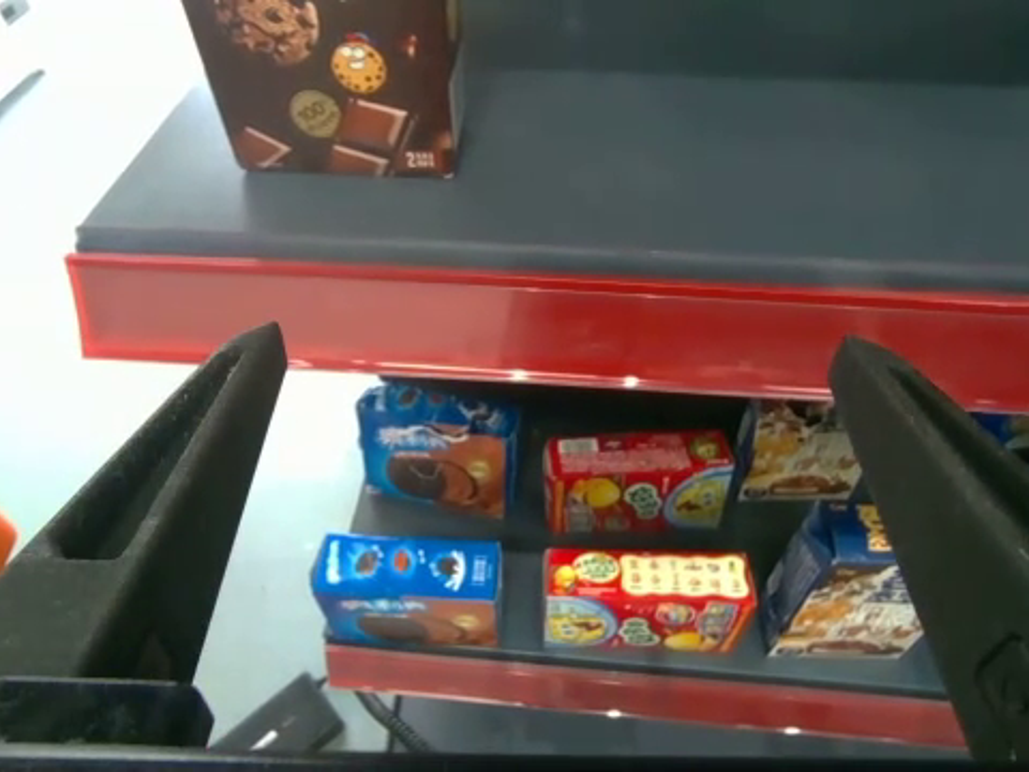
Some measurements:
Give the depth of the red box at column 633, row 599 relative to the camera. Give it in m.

About 0.492 m.

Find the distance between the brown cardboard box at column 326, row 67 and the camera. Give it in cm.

About 24.3 cm.

